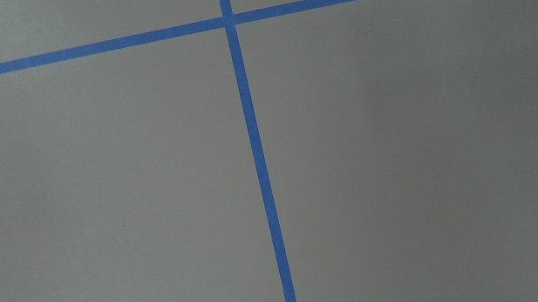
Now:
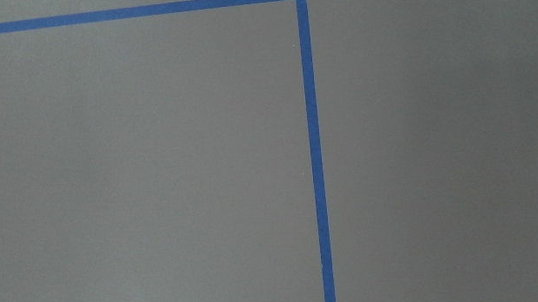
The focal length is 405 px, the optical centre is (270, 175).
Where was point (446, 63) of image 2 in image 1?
[378, 75]
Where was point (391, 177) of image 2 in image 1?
[340, 190]
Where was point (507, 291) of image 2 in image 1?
[463, 286]
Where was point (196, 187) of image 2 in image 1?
[147, 226]
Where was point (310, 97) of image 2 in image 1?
[251, 121]
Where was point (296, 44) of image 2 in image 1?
[230, 72]
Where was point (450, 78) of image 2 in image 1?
[383, 89]
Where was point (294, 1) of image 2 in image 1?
[223, 29]
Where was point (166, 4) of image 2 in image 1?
[94, 44]
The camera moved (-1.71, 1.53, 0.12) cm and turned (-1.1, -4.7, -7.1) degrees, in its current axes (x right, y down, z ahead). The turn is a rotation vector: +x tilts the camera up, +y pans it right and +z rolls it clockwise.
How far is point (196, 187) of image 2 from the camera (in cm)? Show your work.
In image 1: (147, 226)
Lens distortion: small
With the camera's turn undone = (147, 226) rotated by (1.1, 4.7, 7.1) degrees = (178, 204)
Disparity in x = 178 − 196 = -18 px
Pixels from centre = 178 − 270 = -92 px
Depth = (focal length × move right − pixels from centre × move ahead) ÷ disparity = (405 × (-1.71) − (-92) × 0.12) ÷ (-18) = (-692.55 − (-11.04)) ÷ (-18) = -681.51 ÷ (-18) = 37.9 cm
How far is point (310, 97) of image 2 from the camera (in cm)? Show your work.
In image 1: (251, 121)
Lens distortion: small
With the camera's turn undone = (251, 121) rotated by (1.1, 4.7, 7.1) degrees = (291, 113)
Disparity in x = 291 − 310 = -19 px
Pixels from centre = 291 − 270 = 21 px
Depth = (focal length × move right − pixels from centre × move ahead) ÷ disparity = (405 × (-1.71) − 21 × 0.12) ÷ (-19) = (-692.55 − 2.52) ÷ (-19) = -695.07 ÷ (-19) = 36.6 cm
